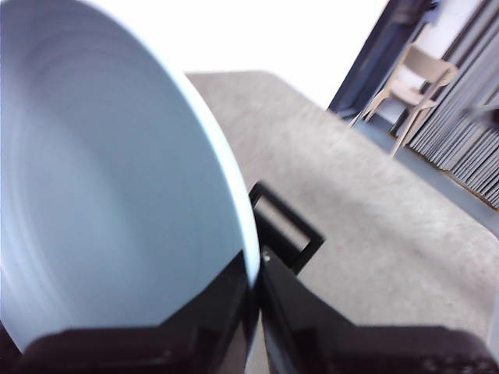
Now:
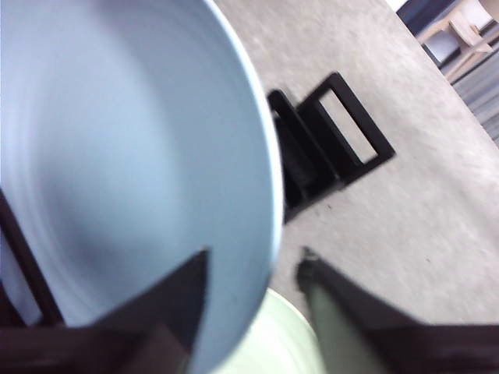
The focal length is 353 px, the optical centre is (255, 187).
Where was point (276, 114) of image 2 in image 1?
hidden
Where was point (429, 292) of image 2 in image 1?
hidden
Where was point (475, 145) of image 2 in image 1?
[423, 201]
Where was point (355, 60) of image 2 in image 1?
[291, 157]
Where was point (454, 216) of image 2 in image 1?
[412, 276]
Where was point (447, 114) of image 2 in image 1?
[389, 181]
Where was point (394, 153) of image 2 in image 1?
[323, 237]
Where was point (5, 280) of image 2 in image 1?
out of view
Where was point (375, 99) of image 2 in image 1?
[314, 186]
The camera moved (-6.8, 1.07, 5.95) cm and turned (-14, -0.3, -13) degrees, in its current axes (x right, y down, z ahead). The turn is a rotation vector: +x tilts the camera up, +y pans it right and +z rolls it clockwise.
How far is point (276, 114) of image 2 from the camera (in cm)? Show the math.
Match in image 1: hidden, so can't triangulate
Estimated depth ≈ 34.0 cm
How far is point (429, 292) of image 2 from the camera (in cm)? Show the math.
Match in image 1: hidden, so can't triangulate
Estimated depth ≈ 42.8 cm
